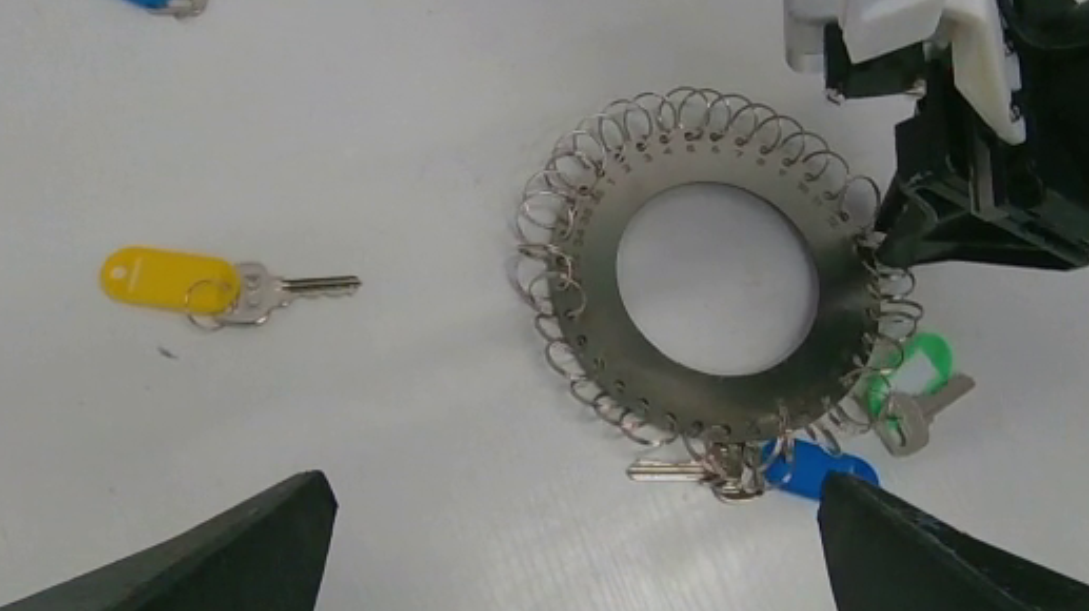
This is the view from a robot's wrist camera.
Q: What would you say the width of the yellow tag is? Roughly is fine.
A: About 20 mm.
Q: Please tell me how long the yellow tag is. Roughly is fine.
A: About 49 mm.
